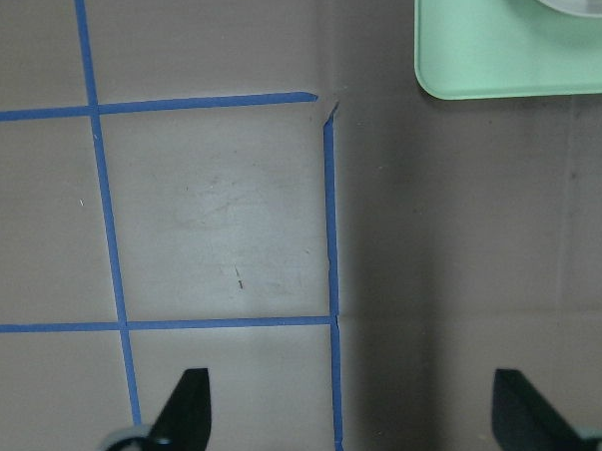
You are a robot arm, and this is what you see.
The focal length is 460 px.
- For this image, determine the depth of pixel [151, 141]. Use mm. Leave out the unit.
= 483
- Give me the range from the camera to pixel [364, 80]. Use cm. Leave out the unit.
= 45.9
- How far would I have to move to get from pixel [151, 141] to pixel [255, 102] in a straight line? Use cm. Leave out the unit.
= 11.6
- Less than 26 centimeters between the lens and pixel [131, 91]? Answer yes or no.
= No
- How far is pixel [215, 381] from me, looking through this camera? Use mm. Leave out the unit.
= 533
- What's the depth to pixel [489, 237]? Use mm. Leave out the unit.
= 482
